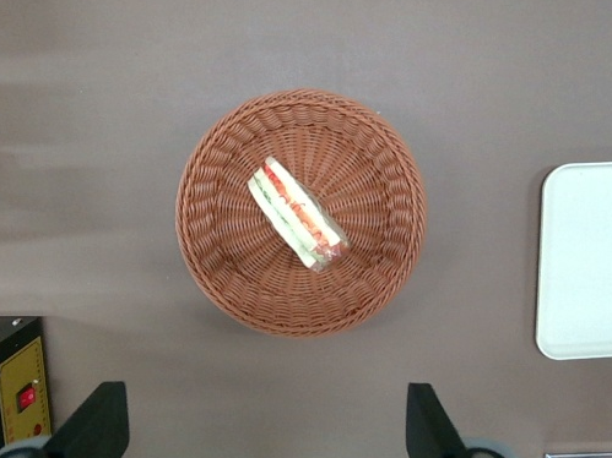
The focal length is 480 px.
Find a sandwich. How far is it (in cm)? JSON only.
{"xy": [298, 212], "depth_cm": 51.2}
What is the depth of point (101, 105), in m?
0.584
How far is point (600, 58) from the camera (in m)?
0.585
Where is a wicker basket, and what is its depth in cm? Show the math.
Pixel: (218, 250)
Edge pixels: (175, 213), (426, 213)
Apparent size = 426 - 175 = 251 px
Physical size: about 29.1 cm
Depth = focal length * physical size / apparent size = 480 * 29.1 / 251 = 55.6 cm
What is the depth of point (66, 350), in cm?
64.0
